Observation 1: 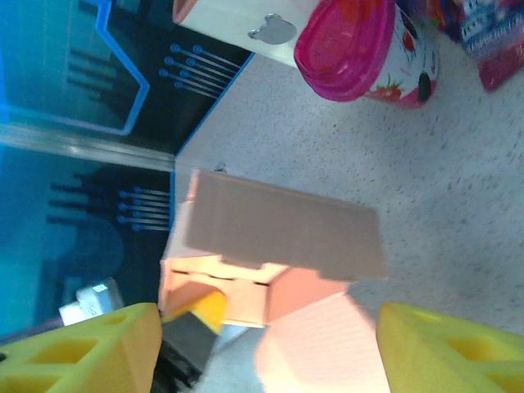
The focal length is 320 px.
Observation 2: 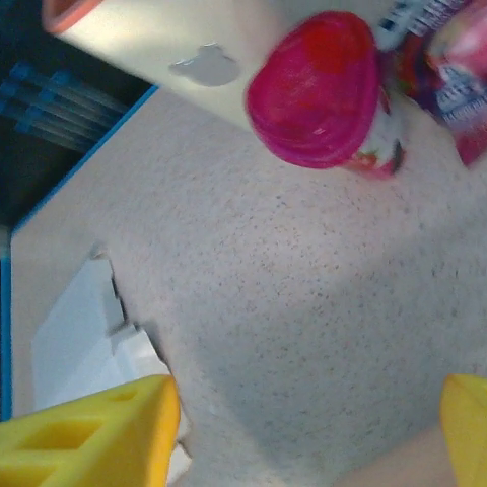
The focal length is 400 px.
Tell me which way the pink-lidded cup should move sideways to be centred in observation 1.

left

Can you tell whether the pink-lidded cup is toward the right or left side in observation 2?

right

